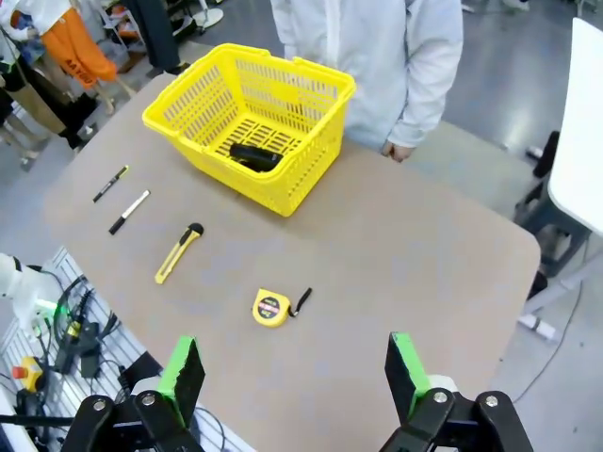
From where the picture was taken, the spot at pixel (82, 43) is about 186.6 cm away.
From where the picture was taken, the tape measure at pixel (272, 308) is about 56.3 cm away.
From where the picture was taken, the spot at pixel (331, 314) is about 56.5 cm away.
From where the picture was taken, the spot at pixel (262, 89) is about 69.9 cm away.
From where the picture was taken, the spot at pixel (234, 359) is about 55.4 cm away.
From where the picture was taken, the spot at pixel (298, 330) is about 56.0 cm away.
